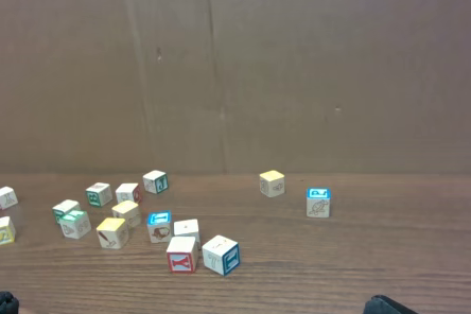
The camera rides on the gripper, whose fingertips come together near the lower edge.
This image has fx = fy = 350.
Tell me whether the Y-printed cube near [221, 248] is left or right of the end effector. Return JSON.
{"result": "right"}
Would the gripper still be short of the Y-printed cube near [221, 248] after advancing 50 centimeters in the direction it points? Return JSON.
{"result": false}
